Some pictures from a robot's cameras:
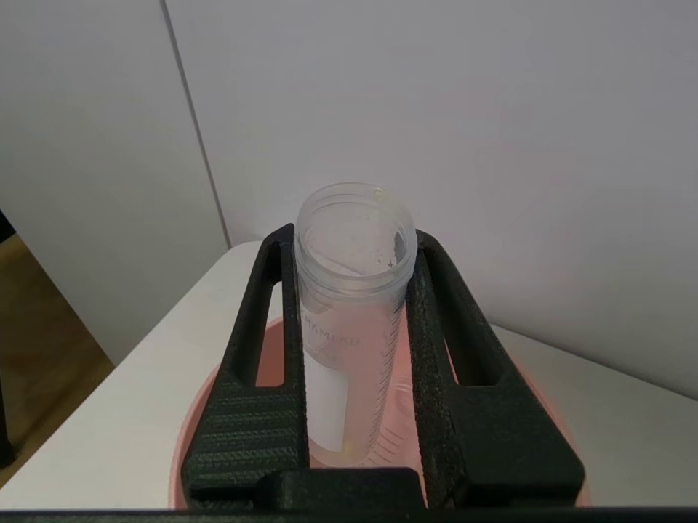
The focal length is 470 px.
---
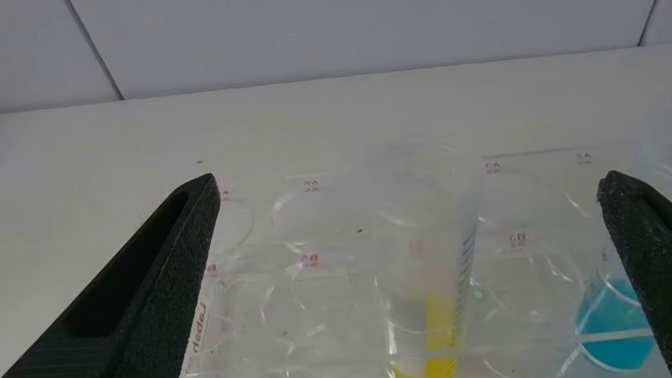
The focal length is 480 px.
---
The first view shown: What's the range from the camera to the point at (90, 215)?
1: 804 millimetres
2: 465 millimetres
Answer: 2: 465 millimetres
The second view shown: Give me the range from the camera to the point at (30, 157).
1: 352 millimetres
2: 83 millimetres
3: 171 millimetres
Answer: 1: 352 millimetres
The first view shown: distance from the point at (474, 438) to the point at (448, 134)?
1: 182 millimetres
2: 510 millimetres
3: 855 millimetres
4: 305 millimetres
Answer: 1: 182 millimetres
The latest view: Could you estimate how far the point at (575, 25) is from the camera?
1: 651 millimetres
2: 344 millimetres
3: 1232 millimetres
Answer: 2: 344 millimetres
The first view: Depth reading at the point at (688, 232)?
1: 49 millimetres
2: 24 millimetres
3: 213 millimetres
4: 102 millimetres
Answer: 3: 213 millimetres
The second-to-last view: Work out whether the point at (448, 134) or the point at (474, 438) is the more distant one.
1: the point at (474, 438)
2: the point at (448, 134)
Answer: 2: the point at (448, 134)
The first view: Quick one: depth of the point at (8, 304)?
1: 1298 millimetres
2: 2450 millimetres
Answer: 1: 1298 millimetres
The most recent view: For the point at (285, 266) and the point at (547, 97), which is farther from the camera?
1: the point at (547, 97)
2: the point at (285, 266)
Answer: 1: the point at (547, 97)
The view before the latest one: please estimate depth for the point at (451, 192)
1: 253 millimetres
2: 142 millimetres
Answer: 1: 253 millimetres
